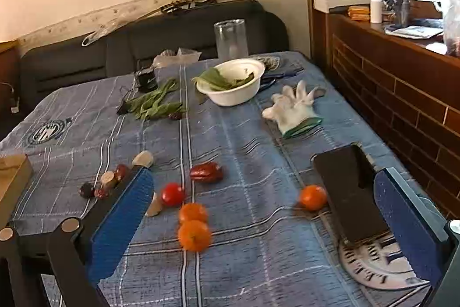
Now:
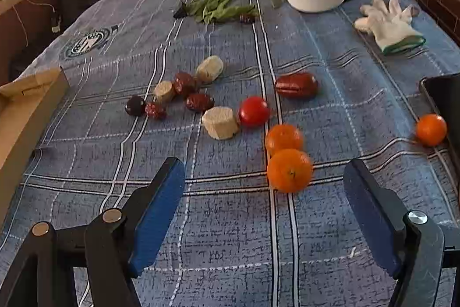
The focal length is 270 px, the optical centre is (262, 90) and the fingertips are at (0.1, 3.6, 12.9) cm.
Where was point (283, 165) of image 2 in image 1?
[188, 232]
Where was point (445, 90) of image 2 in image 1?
[333, 162]
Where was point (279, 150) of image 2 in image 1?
[187, 221]
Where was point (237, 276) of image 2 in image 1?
[158, 306]
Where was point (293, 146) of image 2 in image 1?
[198, 218]
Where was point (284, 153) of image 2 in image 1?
[189, 223]
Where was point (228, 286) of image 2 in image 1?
out of view
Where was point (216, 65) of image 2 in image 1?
[147, 158]
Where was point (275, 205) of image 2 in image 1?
[187, 260]
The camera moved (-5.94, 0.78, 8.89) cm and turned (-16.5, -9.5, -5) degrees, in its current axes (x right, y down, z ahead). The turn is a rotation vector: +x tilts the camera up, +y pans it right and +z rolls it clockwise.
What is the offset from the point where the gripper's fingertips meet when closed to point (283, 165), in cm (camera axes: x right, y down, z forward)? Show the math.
Match in image 1: (188, 232)
Lens distortion: too large to triangulate
Estimated depth ≈ 20.0 cm
Right of the camera ≈ 1.6 cm
Down from the camera ≈ 5.7 cm
Offset = (right, down, depth) − fingertips = (1.6, 5.7, 20.0) − (0.1, 3.6, 12.9) = (1.5, 2.1, 7.1) cm
Between the fingers? no
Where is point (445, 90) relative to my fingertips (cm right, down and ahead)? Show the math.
Match in image 1: (333, 162)
Lens distortion: too large to triangulate
Estimated depth ≈ 25.7 cm
Right of the camera ≈ 20.9 cm
Down from the camera ≈ 0.0 cm
Offset = (right, down, depth) − fingertips = (20.9, 0.0, 25.7) − (0.1, 3.6, 12.9) = (20.8, -3.6, 12.8) cm
Between the fingers? no
